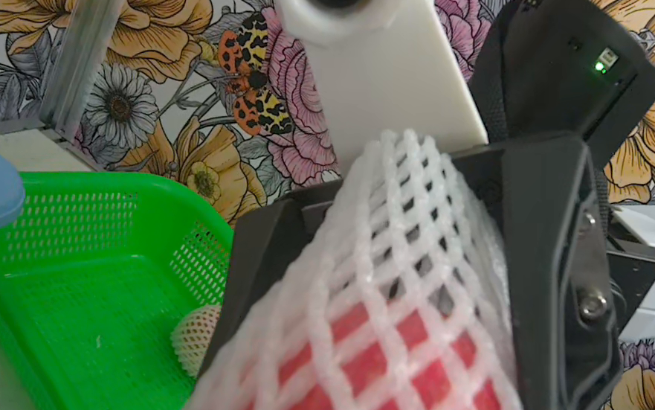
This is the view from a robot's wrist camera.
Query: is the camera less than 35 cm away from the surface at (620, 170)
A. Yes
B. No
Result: B
